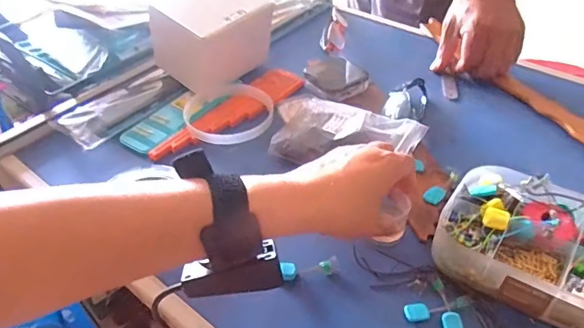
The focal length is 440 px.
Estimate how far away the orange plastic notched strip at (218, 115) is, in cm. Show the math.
Edges: (152, 160), (294, 73)
Real size ≈ 21.0 cm
Apparent size = √((294 − 152)² + (160 − 73)²) = 167 px
Depth = focal length × real size ÷ apparent size = 440 × 21.0 ÷ 167 = 55.3 cm
